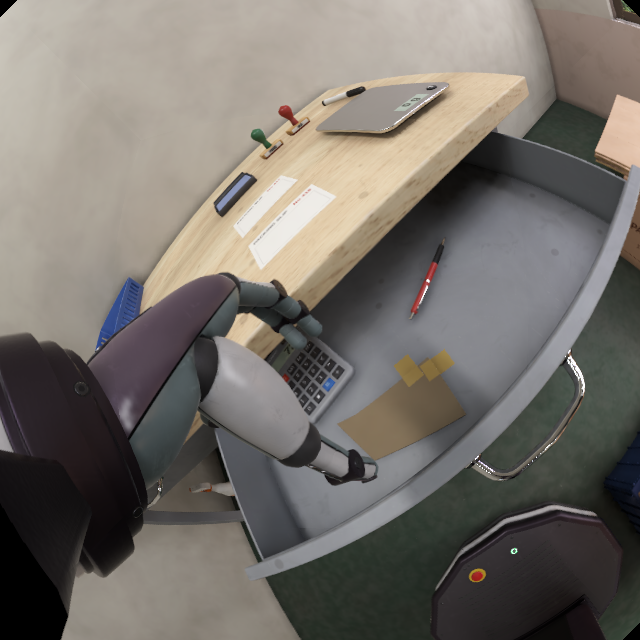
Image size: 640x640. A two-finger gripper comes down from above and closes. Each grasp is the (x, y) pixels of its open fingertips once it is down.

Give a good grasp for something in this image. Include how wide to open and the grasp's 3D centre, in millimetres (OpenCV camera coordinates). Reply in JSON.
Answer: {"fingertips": [[421, 273], [441, 277]], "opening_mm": 32, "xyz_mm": [156, -62, 346]}

